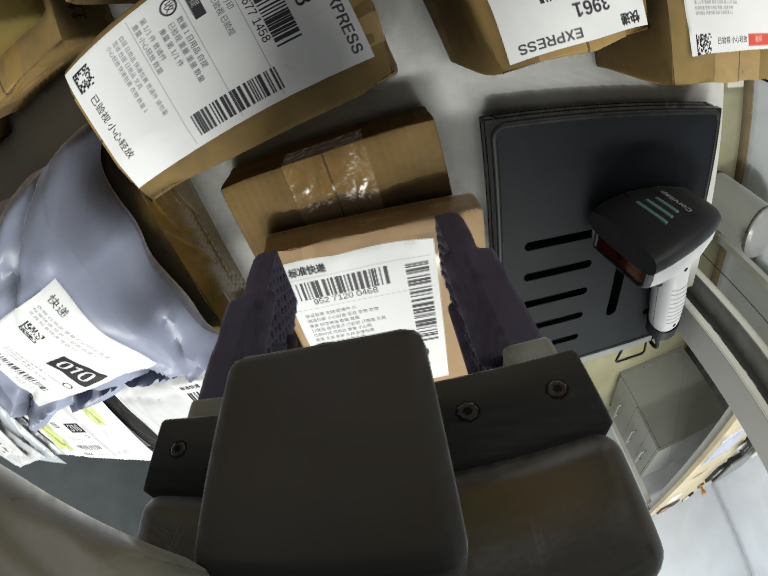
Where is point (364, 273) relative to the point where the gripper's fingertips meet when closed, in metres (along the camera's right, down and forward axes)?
(-0.002, 0.003, 0.063)

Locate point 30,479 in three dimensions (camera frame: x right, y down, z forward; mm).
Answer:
(-1842, 998, 1219)

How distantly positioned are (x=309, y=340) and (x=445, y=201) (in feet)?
0.408

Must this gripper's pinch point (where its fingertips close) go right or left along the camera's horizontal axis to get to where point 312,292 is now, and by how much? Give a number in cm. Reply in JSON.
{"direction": "left", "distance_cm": 3.3}

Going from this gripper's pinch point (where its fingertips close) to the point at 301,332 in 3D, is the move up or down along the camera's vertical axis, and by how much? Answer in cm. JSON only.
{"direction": "down", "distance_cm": 4.0}

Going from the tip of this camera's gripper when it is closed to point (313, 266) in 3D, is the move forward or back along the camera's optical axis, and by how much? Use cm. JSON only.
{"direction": "forward", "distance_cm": 5.8}

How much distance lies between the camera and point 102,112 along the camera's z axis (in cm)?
11.7

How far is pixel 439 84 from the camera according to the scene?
21.1cm

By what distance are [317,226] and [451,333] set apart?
4.50 inches

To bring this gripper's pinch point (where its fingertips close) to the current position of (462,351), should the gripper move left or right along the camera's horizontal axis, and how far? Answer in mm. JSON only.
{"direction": "right", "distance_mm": 35}

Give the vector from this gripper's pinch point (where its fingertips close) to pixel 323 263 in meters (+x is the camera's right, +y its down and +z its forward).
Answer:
(-0.025, -0.002, 0.057)

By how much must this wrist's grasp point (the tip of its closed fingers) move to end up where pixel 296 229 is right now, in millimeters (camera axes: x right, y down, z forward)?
(-42, -23, 64)

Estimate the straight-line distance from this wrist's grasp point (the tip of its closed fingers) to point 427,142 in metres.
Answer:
0.088

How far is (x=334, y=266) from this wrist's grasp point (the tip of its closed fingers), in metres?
0.061

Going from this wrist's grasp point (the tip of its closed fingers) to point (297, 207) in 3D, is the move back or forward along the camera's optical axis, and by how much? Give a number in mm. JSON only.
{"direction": "forward", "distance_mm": 61}

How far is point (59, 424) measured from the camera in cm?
36.4

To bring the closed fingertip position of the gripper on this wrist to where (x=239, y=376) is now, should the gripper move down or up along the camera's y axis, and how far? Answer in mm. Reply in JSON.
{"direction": "down", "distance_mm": 25}

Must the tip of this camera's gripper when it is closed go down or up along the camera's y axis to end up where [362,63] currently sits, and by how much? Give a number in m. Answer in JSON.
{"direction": "up", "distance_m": 0.070}

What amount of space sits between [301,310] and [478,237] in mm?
114

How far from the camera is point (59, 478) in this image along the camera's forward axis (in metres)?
1.411
